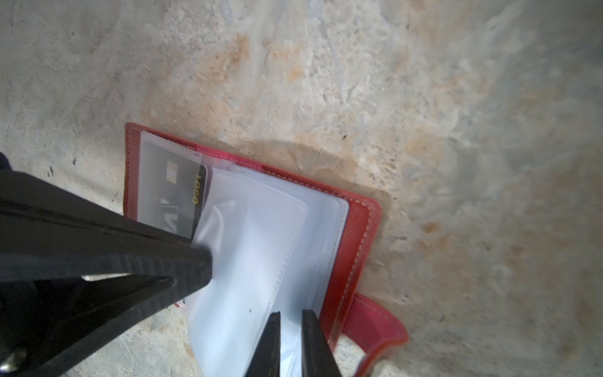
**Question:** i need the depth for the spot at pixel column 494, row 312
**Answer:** 7.9 centimetres

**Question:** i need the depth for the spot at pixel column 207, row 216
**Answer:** 12.2 centimetres

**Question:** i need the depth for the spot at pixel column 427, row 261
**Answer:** 8.6 centimetres

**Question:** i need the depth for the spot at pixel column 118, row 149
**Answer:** 16.0 centimetres

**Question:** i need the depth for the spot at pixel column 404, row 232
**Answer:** 8.8 centimetres

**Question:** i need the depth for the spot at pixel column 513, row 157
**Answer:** 7.1 centimetres

